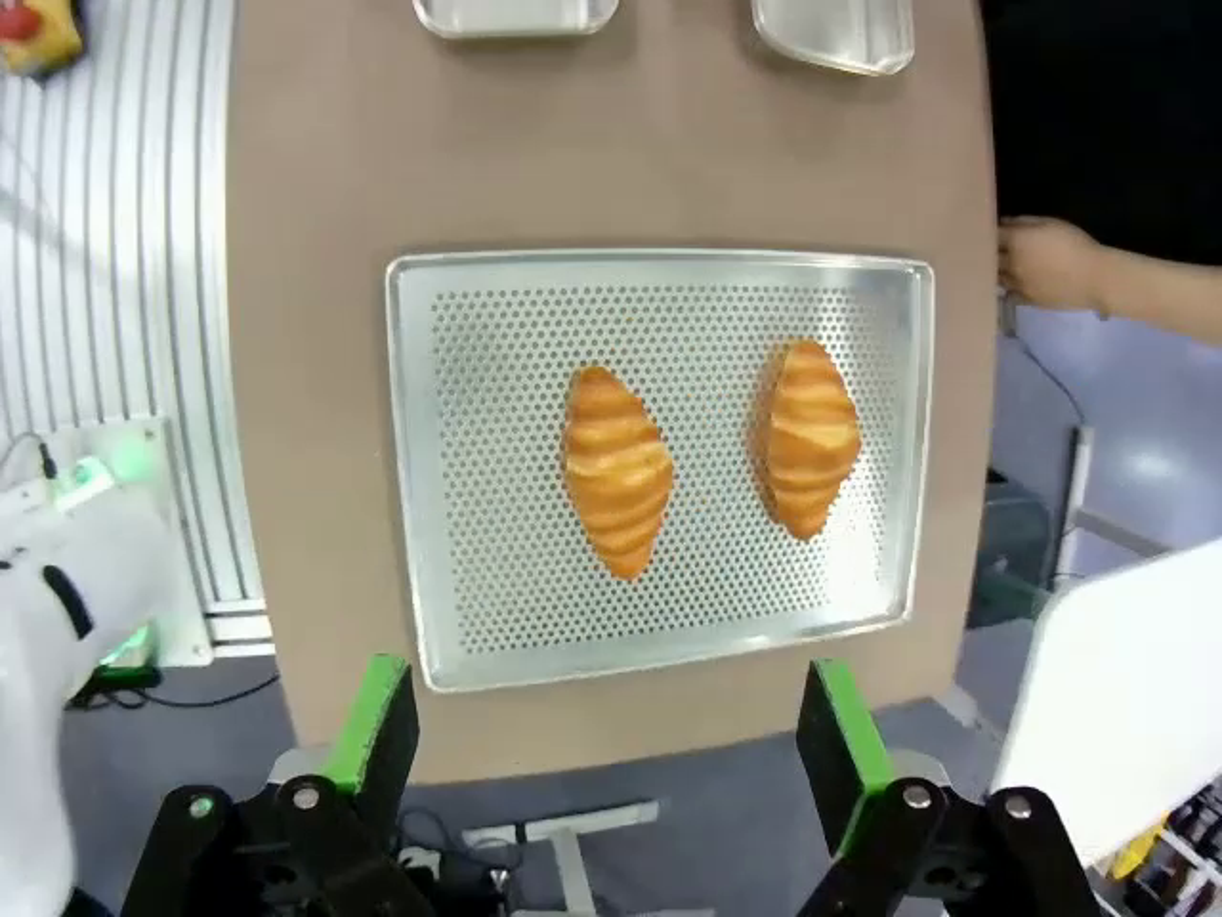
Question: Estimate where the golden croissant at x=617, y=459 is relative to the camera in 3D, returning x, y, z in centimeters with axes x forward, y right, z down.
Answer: (43.4, 0.3, -0.8)

